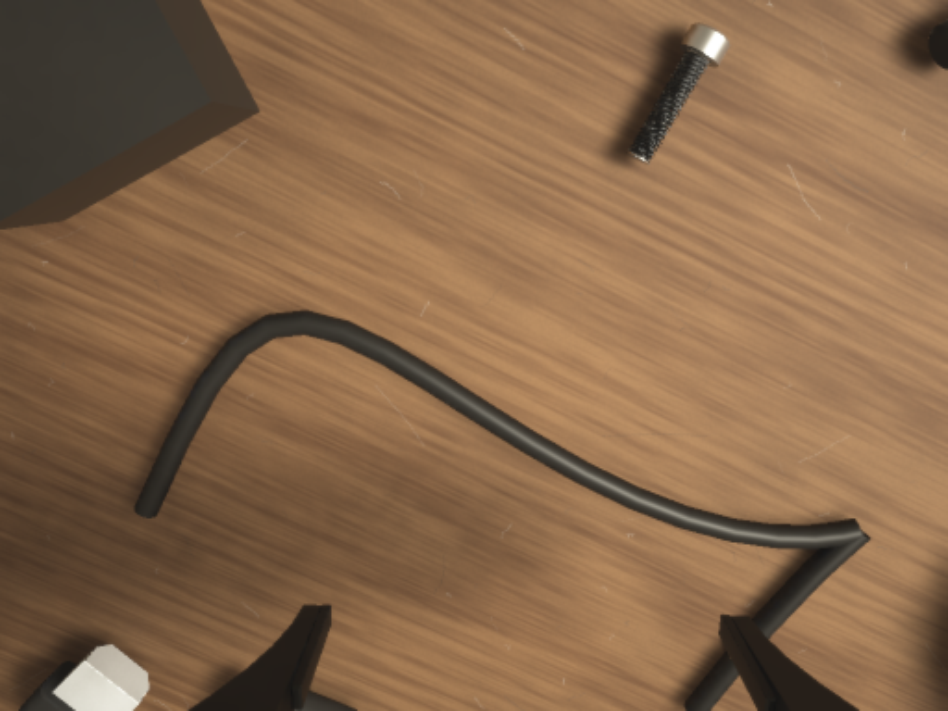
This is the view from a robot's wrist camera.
(1) How much left-right adjustment before the fingers are lined up with the plug at (91,684)? No need to be exact.
Solution: 4 inches left
(2) Is the block on the gripper's line, within 2 inches?
Solution: nope
(3) The gripper tips — how far from the bolt? No need to be exact.
Solution: 5 inches
(4) Moving forward 1 inch along where it's aimed, does the hand stay short of the block?
Solution: nope
(5) Work out how far left or right point (128,458) is from the claw. No need to be exact.
Solution: 4 inches left
(6) distance from fingertips to point (473,617)? No need to be exact.
Solution: 2 inches
(7) what in-plane offset gets the end effector aligned with point (202,228) in the wrist cam view
No need to be exact.
Solution: 3 inches left; 3 inches up
(8) What is the depth gap between the gripper fingertips and point (128,458), along the approach direction only? No need to be exact.
Solution: 2 inches
